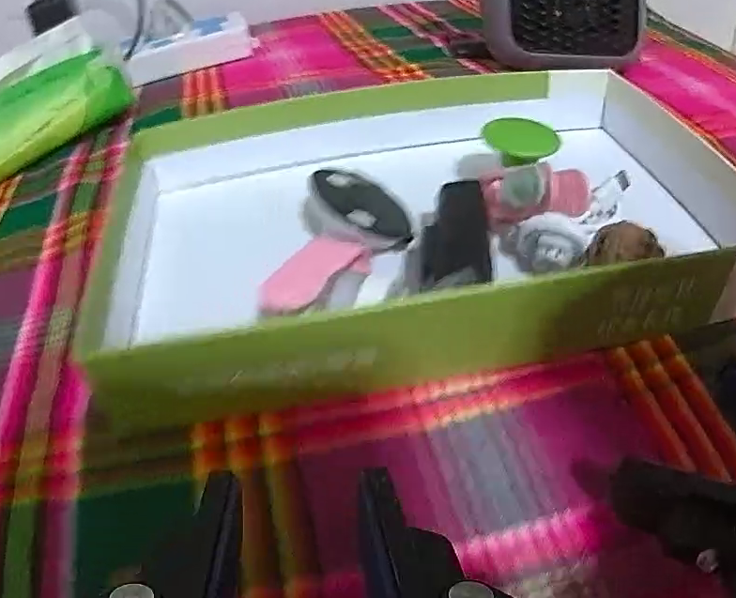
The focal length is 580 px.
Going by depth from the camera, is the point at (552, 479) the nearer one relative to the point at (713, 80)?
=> yes
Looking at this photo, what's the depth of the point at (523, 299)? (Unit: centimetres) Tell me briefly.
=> Roughly 15.2 centimetres from the viewpoint.
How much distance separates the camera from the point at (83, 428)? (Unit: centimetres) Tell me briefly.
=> Estimated at 16.5 centimetres.
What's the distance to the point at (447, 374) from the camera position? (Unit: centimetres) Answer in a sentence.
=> That's 16.9 centimetres.
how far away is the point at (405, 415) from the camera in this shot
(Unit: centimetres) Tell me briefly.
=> Maybe 16.4 centimetres.
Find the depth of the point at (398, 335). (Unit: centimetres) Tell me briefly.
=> Around 15.3 centimetres.
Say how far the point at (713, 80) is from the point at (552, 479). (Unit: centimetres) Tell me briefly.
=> Just about 38.6 centimetres.
